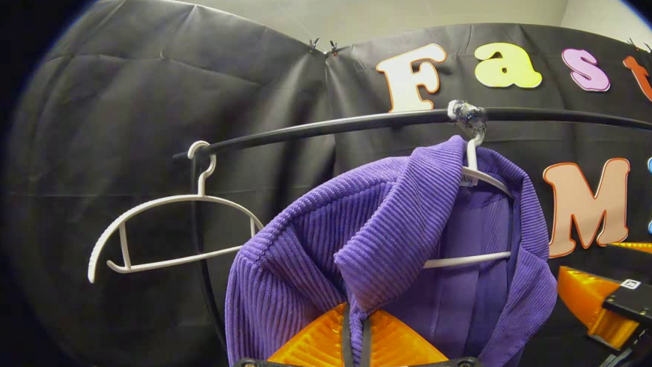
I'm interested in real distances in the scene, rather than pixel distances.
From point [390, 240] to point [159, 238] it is 526 mm.
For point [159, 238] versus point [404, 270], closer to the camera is point [404, 270].
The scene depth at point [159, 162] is 443 mm.
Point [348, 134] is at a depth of 834 mm.
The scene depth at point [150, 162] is 426 mm.
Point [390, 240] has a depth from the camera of 119 mm.
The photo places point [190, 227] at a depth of 492 mm.
